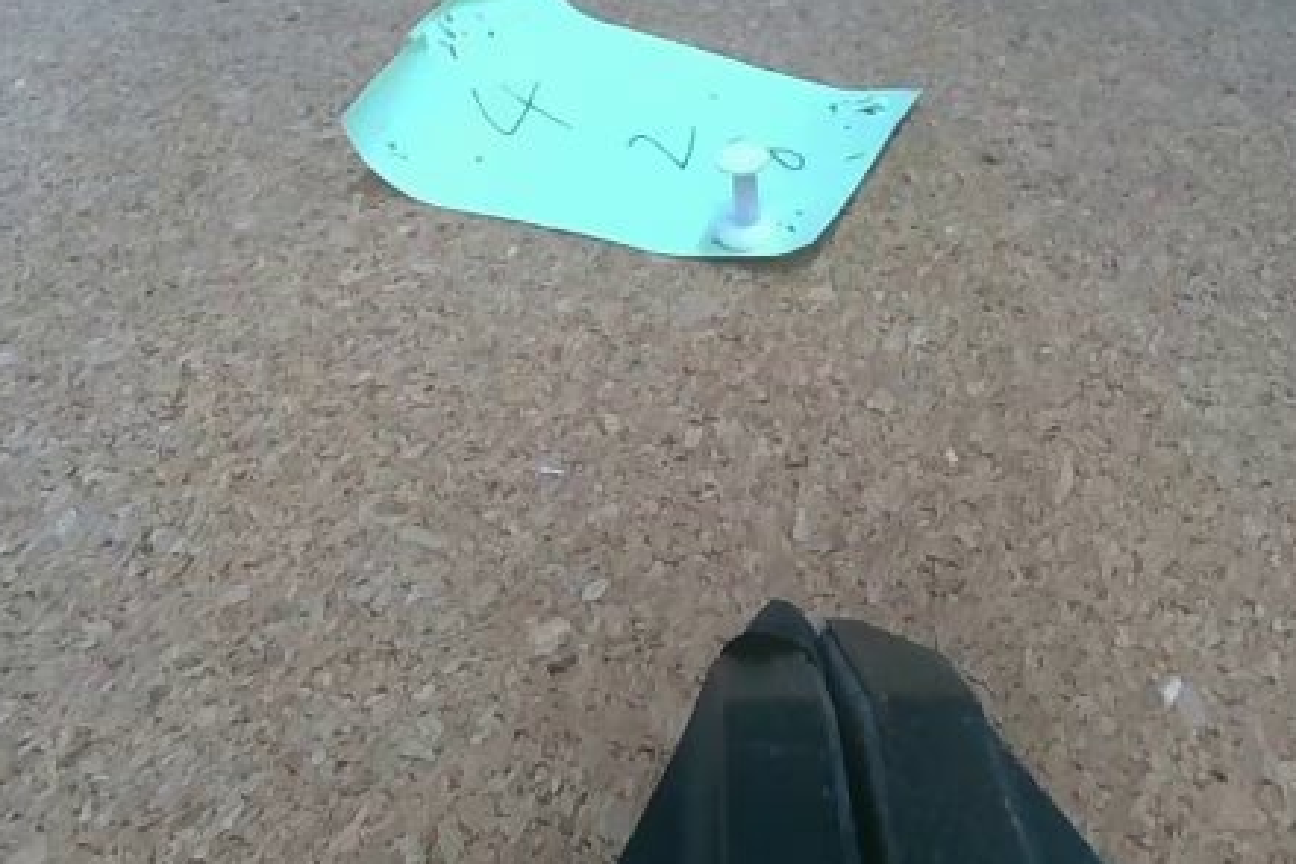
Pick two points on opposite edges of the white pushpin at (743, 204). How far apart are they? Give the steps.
Actual size: about 1.6 cm
Opposite edges: (743, 139), (743, 251)
Size in pixels = 251 - 139 = 112 px
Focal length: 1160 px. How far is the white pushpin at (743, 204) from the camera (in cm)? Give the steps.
Depth = focal length * actual size / size in pixels = 1160 * 1.6 / 112 = 16.6 cm
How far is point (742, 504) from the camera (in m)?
0.122
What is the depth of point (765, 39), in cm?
19.3
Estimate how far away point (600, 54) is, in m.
0.188
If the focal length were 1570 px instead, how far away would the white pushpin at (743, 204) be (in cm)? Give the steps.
Depth = focal length * actual size / size in pixels = 1570 * 1.6 / 112 = 22.4 cm
